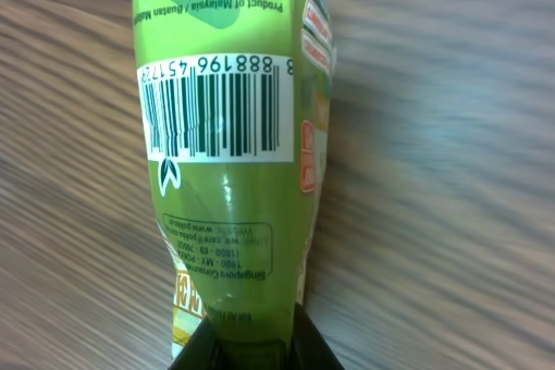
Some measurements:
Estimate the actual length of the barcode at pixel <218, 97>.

0.035 m

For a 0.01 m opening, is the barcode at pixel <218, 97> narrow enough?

nope

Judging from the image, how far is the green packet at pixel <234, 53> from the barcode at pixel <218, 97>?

0.009 m

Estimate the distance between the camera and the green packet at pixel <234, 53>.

0.072 m

